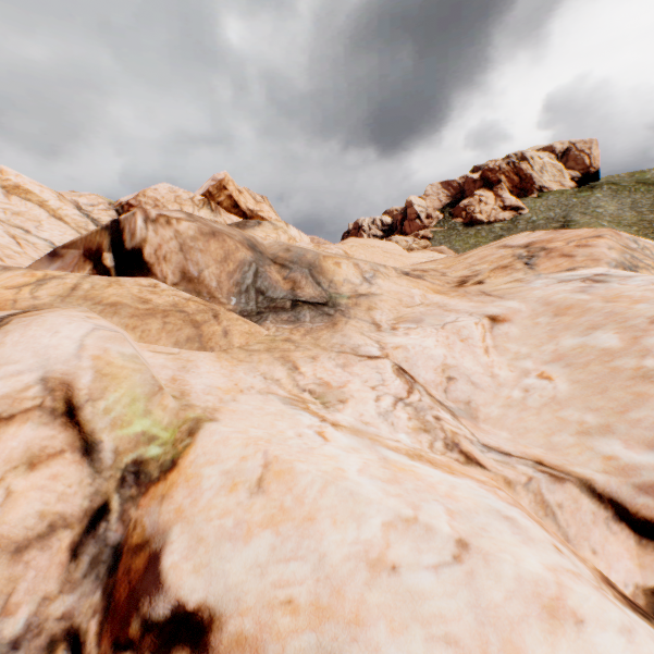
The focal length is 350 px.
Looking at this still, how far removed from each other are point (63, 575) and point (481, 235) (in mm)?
80067

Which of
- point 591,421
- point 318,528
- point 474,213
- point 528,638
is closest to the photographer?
point 528,638

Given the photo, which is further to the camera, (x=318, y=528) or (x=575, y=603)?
(x=318, y=528)

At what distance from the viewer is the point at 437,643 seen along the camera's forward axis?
2680mm

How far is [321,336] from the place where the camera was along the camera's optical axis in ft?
30.3

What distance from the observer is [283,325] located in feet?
32.0

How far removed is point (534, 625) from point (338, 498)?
184cm

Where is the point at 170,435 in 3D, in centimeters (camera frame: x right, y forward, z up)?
(-233, 509, -162)

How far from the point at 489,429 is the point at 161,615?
6094 mm

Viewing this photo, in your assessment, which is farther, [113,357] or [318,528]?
[113,357]

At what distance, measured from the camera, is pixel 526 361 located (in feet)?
27.1

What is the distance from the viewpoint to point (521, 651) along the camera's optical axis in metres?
2.48

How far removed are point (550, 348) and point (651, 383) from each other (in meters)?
2.10

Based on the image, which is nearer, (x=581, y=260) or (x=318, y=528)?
(x=318, y=528)

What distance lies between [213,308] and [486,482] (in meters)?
7.68

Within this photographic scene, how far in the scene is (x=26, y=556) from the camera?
3.63 m

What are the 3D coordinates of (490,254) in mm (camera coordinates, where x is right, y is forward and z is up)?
(7339, 15928, 3270)

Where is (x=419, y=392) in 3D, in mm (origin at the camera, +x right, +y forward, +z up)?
(1864, 7095, -1332)

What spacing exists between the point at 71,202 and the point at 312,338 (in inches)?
786

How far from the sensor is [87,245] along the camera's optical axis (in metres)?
10.4

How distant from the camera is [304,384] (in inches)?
288

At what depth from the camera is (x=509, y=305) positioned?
33.4ft

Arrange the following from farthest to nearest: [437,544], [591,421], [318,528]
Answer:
[591,421], [318,528], [437,544]
